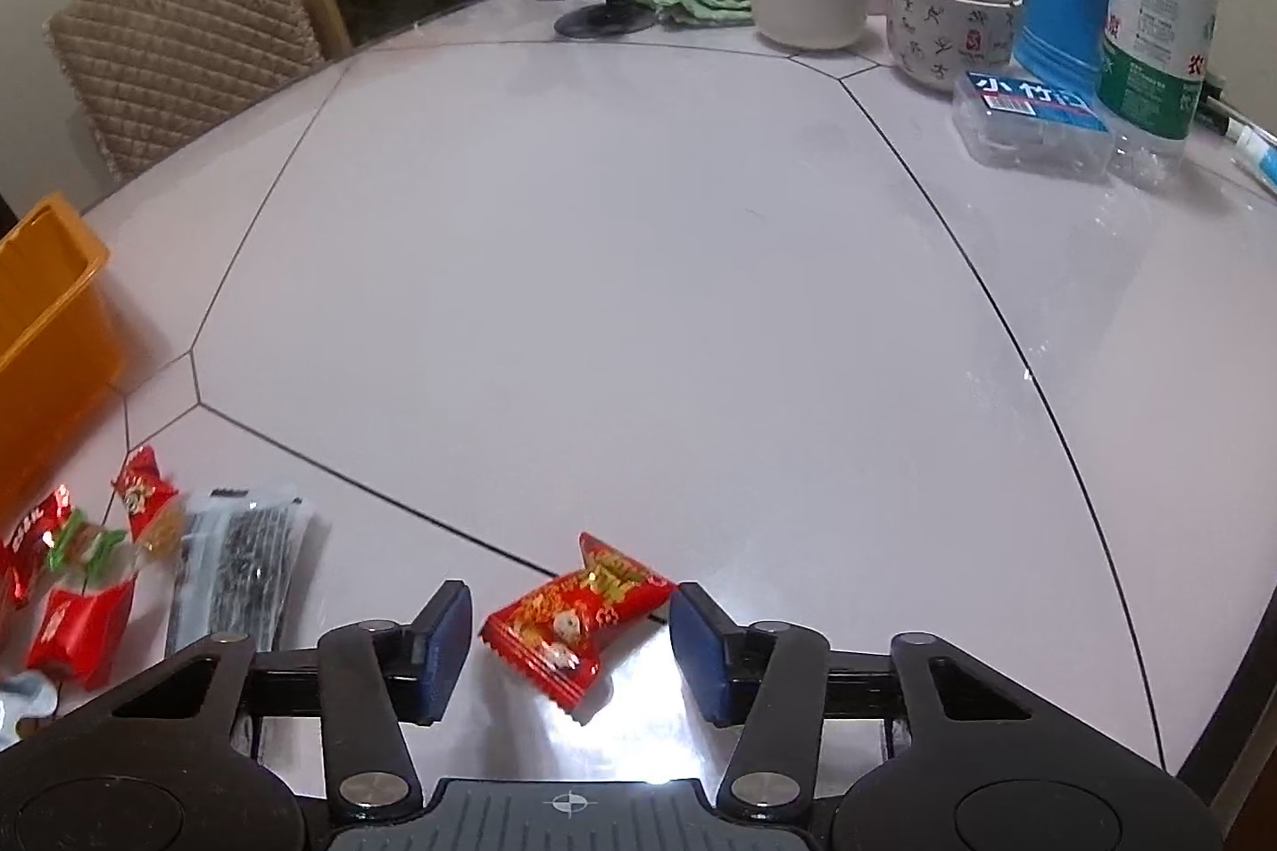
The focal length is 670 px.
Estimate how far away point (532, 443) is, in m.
0.231
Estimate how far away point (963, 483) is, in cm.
18.9
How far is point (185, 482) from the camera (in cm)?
25.5
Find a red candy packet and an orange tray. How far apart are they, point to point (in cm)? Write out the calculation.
Red candy packet: at (543, 635), depth ≈ 17.0 cm
Orange tray: at (27, 296), depth ≈ 36.0 cm
Gap in the image plane ≈ 41.4 cm
Depth gap = 36.0 − 17.0 = 19.0 cm
Distance = √(gap in the image plane² + depth gap²) = √(41.4² + 19.0²) = 45.6 cm
